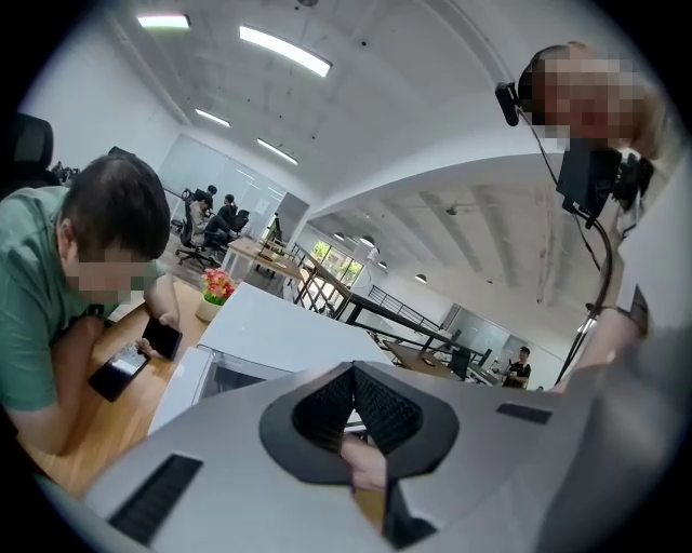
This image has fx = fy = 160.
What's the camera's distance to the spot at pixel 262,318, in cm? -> Its depth is about 30.1 centimeters.
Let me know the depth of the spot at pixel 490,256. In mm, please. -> The depth is 3351 millimeters.
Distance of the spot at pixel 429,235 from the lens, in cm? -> Its depth is about 447.0 centimeters.
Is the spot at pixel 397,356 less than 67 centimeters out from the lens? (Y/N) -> N.
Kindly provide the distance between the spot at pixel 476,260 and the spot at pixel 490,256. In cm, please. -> I get 61.3 centimeters.
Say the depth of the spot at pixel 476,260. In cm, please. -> Its depth is about 395.9 centimeters.
